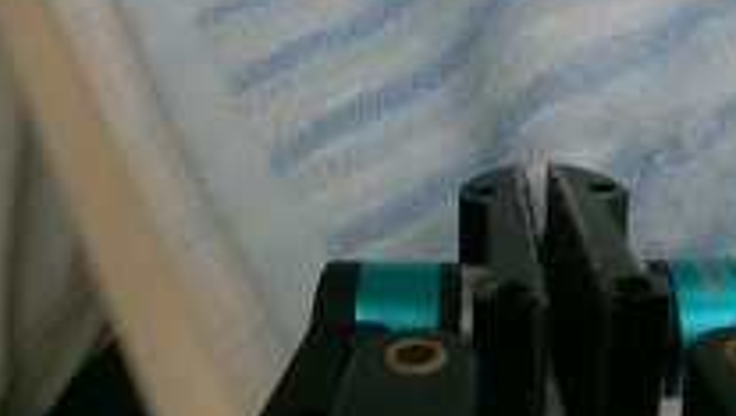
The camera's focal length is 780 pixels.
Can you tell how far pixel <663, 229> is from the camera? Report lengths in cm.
12.8 centimeters
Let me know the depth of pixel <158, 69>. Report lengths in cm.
16.7 centimeters
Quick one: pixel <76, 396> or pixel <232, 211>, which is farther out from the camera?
pixel <76, 396>
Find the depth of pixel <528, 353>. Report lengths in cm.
7.8 centimeters
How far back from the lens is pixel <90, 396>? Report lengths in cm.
34.0 centimeters
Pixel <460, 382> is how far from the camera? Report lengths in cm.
6.6 centimeters
